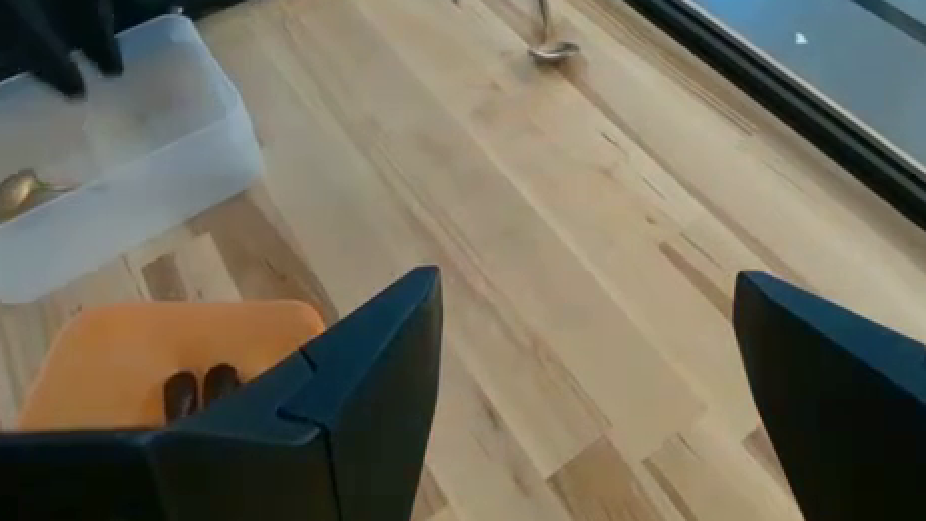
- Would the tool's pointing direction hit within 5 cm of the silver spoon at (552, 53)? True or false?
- true
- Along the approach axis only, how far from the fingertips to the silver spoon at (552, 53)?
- about 411 mm
